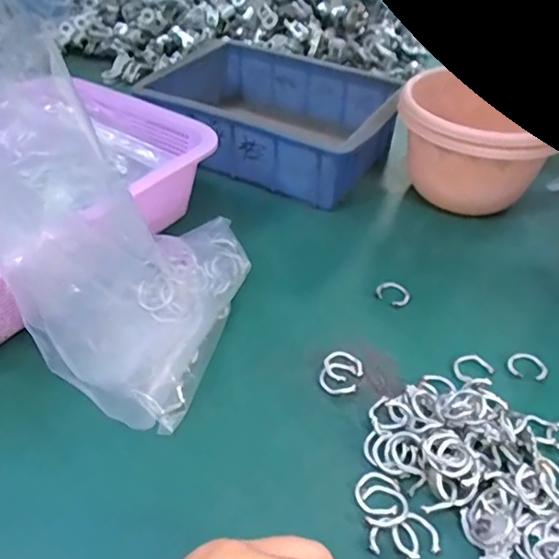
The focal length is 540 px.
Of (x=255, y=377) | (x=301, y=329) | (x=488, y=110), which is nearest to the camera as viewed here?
(x=255, y=377)

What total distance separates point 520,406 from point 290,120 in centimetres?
43.4

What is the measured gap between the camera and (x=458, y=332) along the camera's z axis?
0.406 meters

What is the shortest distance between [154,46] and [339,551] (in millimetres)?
689

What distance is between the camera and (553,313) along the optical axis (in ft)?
1.390

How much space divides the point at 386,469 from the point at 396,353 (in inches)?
3.69

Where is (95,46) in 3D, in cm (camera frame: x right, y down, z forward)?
(-26.8, -33.9, 79.3)

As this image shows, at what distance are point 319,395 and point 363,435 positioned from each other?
0.039 m

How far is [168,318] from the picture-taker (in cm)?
35.8

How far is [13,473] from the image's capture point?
30.9 cm

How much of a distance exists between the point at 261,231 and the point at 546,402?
0.263 m

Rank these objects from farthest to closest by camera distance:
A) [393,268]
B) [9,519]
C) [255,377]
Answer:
1. [393,268]
2. [255,377]
3. [9,519]

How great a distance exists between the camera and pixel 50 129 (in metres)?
0.435

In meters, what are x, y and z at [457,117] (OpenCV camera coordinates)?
(0.180, -0.164, 0.552)

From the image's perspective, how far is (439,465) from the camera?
0.987 feet

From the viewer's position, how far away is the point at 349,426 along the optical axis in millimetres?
343

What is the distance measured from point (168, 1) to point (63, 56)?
164 mm

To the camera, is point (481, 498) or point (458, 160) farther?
point (458, 160)

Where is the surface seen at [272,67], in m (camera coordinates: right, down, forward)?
(-0.008, -0.251, 0.645)

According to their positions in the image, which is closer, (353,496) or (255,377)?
(353,496)

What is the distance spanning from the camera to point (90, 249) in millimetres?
348

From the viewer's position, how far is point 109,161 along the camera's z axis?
44.5cm

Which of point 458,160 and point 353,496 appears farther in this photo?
point 458,160
